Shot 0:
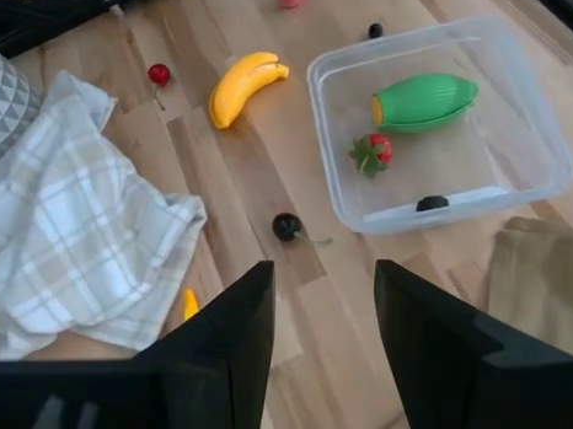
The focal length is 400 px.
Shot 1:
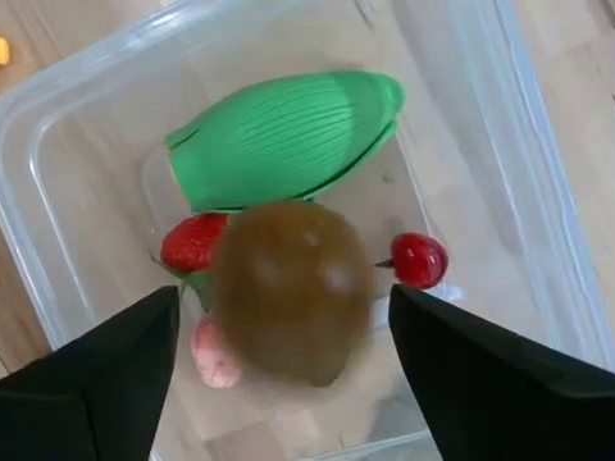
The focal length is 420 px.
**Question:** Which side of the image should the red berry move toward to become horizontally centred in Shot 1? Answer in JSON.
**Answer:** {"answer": "left"}

